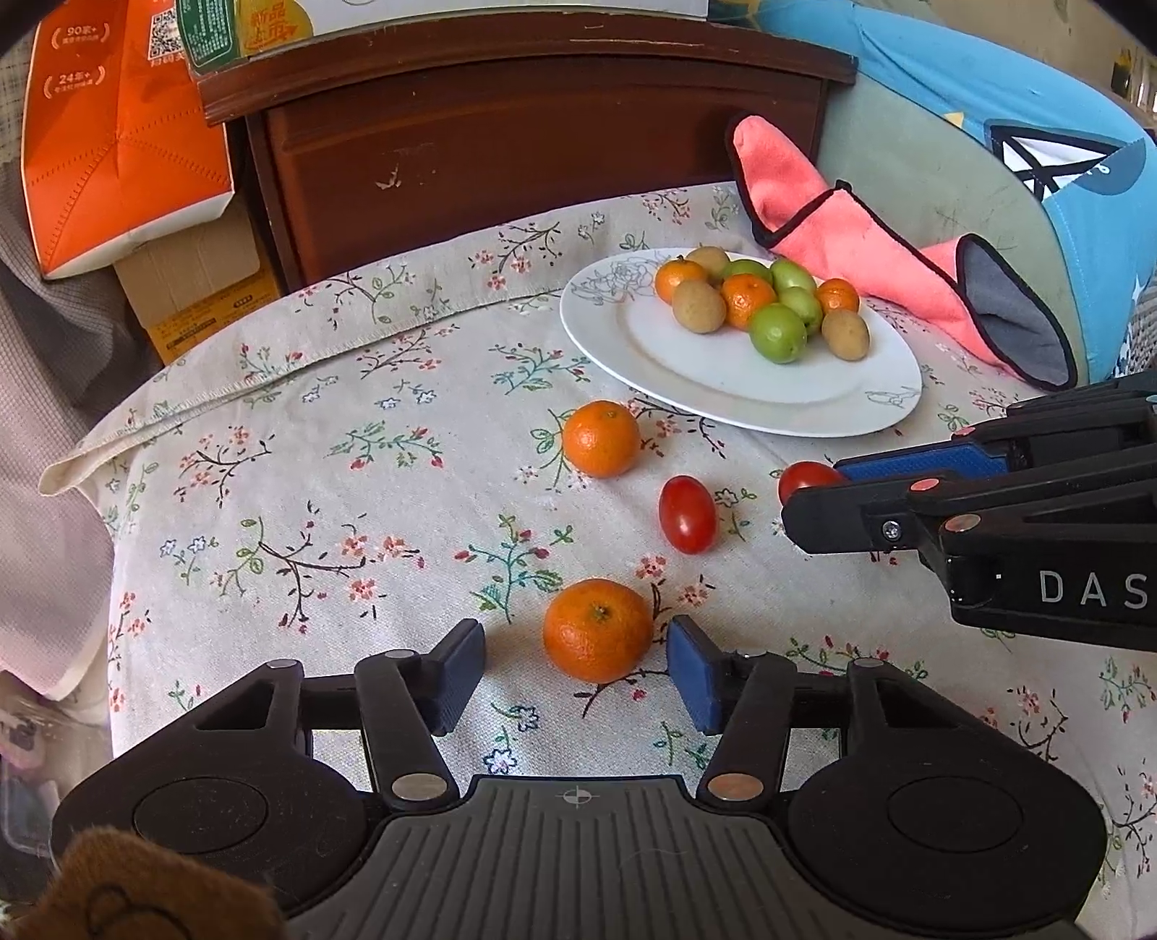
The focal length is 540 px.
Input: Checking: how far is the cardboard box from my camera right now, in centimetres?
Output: The cardboard box sits 33.6 cm from the camera.
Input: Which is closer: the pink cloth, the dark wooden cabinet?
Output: In the comparison between the pink cloth and the dark wooden cabinet, the closer to the camera is the dark wooden cabinet.
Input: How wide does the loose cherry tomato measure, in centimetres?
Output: The loose cherry tomato has a width of 2.1 cm.
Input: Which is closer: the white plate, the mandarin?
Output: When the white plate and the mandarin are compared by distance to the camera, the closer is the mandarin.
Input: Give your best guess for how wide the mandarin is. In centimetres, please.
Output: The mandarin is roughly 3.0 cm across.
